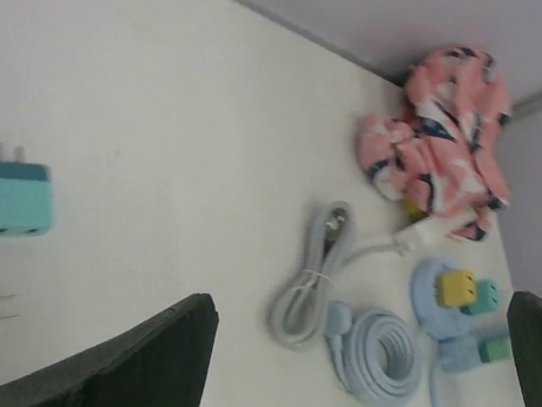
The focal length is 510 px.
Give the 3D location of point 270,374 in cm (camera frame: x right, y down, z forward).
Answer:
(0.0, 15.6, 46.6)

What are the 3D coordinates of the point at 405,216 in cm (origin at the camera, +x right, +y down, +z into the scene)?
(18.7, 1.8, 68.5)

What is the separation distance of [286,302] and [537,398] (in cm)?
38.2

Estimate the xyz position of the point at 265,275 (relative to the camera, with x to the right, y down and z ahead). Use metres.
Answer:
(-0.003, 0.070, 0.501)

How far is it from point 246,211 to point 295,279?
83 millimetres

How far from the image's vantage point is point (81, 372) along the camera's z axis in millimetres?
92

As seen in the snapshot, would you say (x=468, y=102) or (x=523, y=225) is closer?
(x=468, y=102)

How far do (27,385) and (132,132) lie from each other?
39.5 centimetres

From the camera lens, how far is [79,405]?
0.083 meters

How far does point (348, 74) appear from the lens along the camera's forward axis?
0.704 m

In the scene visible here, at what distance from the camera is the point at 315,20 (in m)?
0.691

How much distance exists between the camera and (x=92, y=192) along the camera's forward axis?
42.6 centimetres

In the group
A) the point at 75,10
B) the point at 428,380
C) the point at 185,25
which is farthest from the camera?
the point at 428,380

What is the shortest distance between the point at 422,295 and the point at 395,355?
0.104 meters

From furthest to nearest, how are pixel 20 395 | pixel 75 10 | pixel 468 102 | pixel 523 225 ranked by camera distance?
pixel 523 225
pixel 468 102
pixel 75 10
pixel 20 395

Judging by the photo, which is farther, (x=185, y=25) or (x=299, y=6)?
(x=299, y=6)

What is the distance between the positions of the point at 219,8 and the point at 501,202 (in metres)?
0.426

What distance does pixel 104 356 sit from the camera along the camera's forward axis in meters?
0.099

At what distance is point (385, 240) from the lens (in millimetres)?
640

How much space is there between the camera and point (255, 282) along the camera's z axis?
0.491m

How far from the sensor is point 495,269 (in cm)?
80.9

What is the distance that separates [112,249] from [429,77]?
452 mm

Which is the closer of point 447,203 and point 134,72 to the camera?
point 134,72
